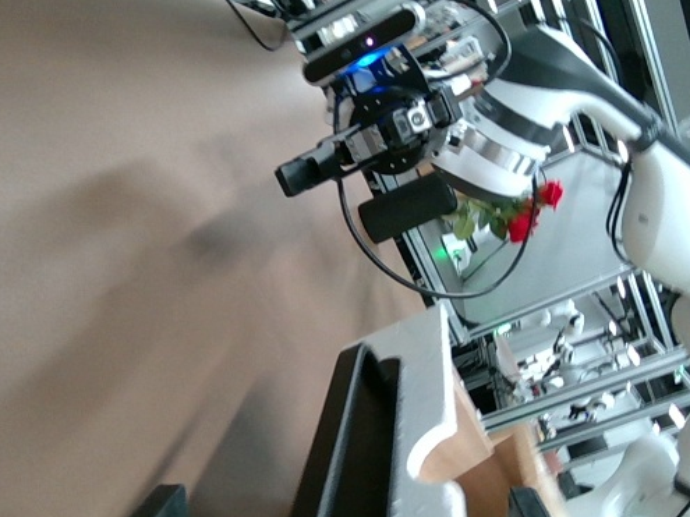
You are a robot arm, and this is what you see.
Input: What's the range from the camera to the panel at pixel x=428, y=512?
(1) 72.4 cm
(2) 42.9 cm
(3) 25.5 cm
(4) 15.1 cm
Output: (4) 15.1 cm
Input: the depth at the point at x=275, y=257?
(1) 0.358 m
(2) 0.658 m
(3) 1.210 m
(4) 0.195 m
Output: (2) 0.658 m
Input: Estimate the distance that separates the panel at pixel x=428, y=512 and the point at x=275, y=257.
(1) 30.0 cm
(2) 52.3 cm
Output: (2) 52.3 cm
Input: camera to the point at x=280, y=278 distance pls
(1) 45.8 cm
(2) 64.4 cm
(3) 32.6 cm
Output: (2) 64.4 cm
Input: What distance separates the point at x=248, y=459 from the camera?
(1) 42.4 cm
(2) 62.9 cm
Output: (1) 42.4 cm
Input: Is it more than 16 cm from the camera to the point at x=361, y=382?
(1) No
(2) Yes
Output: (2) Yes
